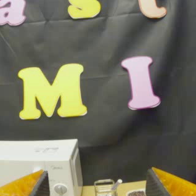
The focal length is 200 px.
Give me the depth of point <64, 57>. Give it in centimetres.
97.8 centimetres
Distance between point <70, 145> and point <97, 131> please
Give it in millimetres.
238 millimetres
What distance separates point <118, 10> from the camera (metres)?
0.987 metres
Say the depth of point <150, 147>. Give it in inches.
36.1 inches
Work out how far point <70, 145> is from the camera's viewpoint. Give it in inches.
28.4 inches
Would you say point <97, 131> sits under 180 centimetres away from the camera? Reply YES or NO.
YES
